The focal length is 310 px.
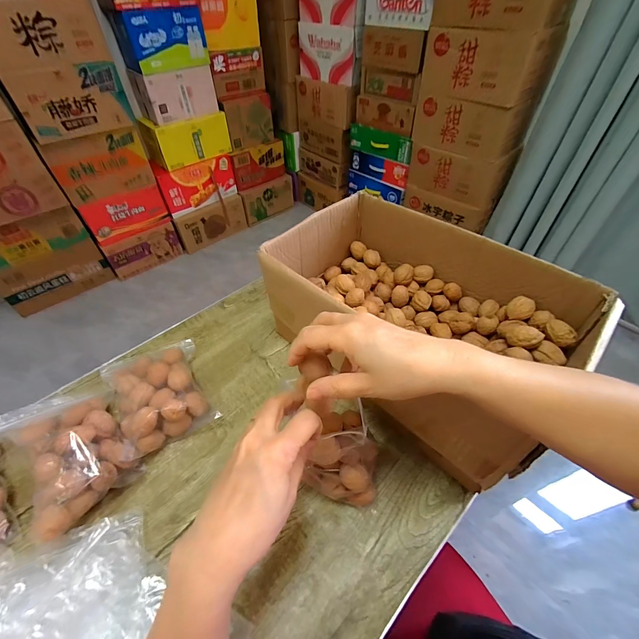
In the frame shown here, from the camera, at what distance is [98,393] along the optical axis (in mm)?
500

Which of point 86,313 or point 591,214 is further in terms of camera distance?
point 86,313

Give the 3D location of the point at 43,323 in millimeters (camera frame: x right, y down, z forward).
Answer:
(-1291, 17, 1472)

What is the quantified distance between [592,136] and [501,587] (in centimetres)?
144.3

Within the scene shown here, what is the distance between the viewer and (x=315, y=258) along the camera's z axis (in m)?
0.57

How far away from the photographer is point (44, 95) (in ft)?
3.76

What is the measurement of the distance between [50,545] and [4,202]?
4.777ft

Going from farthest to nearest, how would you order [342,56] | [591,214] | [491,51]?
[342,56] → [591,214] → [491,51]

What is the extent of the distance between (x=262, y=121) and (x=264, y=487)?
77.69 inches

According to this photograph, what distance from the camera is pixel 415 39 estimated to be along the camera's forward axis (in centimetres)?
125.0

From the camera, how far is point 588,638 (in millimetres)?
780

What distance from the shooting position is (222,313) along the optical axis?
0.62 m

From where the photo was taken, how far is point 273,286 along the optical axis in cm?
47.5

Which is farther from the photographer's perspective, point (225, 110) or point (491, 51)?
point (225, 110)

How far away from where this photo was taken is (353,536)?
373mm

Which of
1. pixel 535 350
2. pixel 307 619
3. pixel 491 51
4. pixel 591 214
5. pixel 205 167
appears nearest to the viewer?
pixel 307 619

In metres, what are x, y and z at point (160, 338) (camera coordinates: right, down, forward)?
(-0.293, 0.035, 0.580)

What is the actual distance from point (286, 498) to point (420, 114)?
156.8cm

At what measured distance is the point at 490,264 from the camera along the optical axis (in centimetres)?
47.5

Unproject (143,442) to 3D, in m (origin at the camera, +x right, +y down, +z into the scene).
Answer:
(-0.237, 0.165, 0.423)

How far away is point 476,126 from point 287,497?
144.7 cm

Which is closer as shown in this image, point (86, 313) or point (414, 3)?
point (414, 3)

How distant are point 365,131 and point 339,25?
0.44 meters
